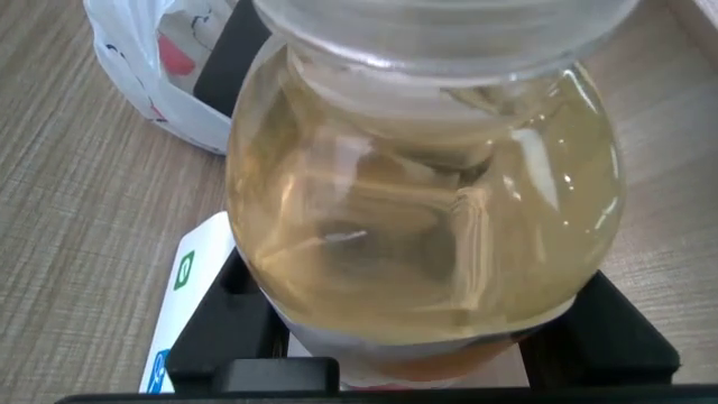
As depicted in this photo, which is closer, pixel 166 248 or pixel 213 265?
pixel 213 265

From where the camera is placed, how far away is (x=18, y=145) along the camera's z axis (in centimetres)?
17.9

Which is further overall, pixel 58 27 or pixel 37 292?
pixel 58 27

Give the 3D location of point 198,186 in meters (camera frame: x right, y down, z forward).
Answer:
(-0.101, -0.009, 0.231)

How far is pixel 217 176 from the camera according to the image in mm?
243

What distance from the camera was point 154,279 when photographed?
19.5 centimetres

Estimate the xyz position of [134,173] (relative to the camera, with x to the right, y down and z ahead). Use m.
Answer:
(-0.129, -0.015, 0.209)

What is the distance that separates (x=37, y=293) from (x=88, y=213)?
4.3cm

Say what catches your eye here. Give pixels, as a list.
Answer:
- bottle (426, 192)
- scanner (192, 309)

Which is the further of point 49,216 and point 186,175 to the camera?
point 186,175

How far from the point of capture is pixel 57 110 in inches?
7.73

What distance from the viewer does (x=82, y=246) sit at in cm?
18.0

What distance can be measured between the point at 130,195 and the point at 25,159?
0.156ft

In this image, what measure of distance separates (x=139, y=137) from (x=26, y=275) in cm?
9.3

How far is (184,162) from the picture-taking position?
9.14 inches

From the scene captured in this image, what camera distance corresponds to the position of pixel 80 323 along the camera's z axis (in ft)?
0.552

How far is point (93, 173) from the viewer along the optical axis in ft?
0.642

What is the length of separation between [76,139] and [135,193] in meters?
0.040
